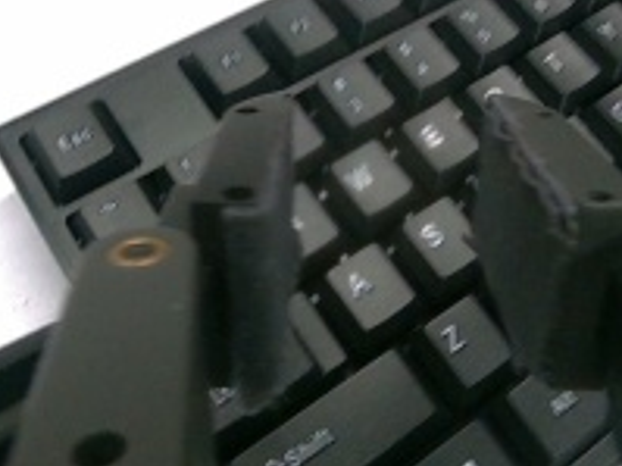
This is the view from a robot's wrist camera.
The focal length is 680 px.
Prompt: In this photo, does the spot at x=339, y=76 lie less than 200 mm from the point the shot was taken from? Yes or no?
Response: yes

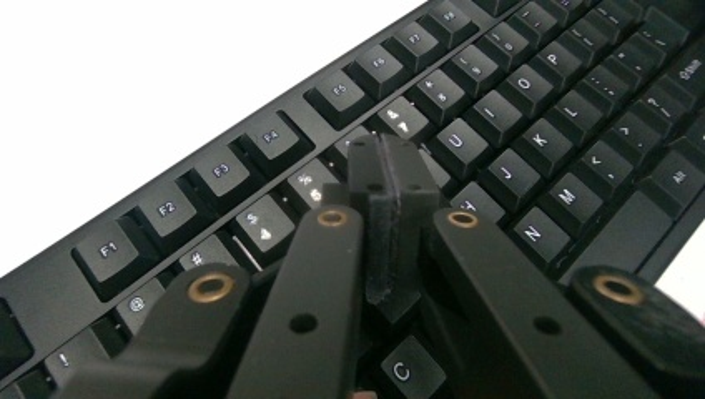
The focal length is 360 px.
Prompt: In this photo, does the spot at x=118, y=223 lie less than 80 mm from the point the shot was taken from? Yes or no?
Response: no

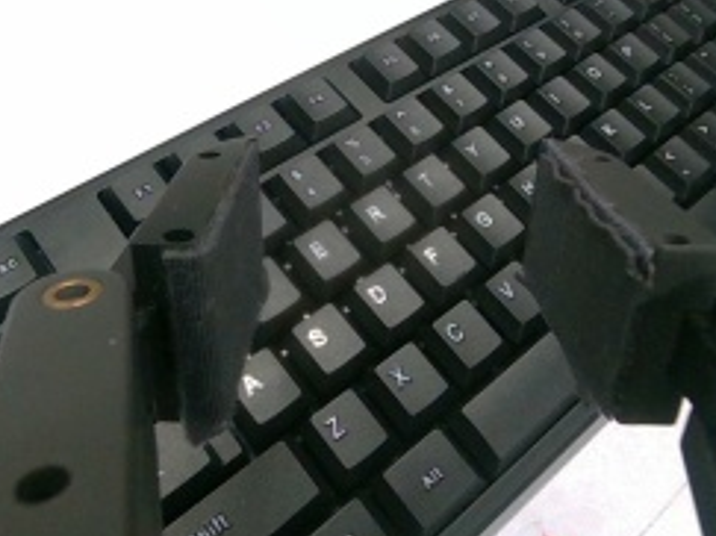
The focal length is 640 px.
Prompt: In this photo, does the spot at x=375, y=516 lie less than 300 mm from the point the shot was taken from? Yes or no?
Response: yes

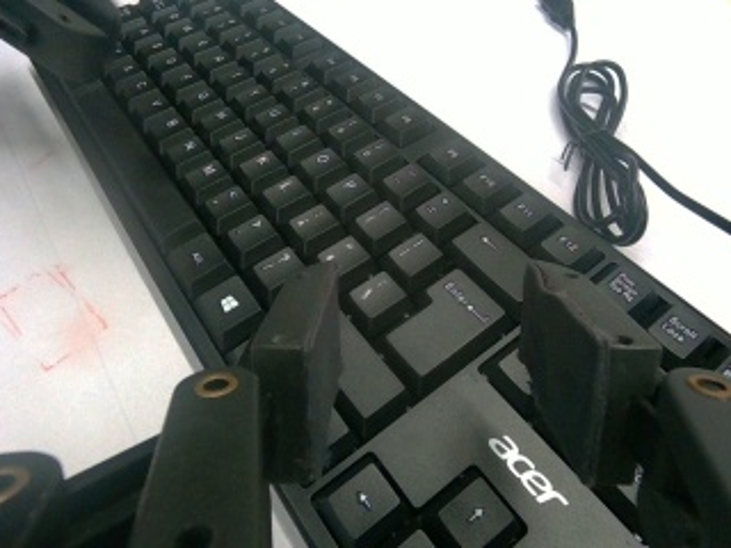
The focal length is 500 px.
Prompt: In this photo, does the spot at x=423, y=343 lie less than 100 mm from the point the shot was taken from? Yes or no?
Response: no

